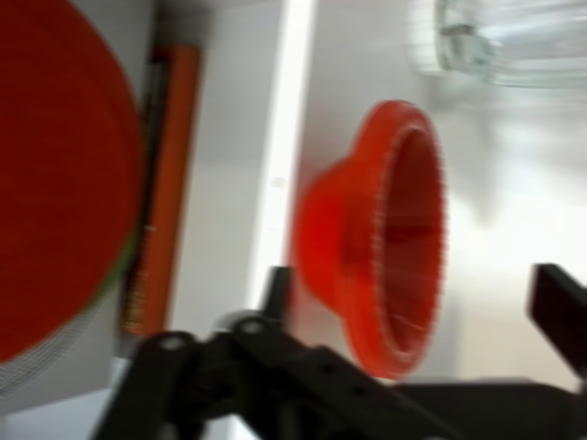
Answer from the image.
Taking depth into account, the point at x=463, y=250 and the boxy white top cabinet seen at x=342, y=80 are 263mm apart.
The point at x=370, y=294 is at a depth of 203mm.
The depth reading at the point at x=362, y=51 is 316mm.
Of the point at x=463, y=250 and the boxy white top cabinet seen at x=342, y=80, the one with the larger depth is the point at x=463, y=250.
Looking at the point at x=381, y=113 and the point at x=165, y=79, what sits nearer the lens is the point at x=381, y=113.
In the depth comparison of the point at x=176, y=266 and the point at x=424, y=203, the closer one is the point at x=424, y=203.
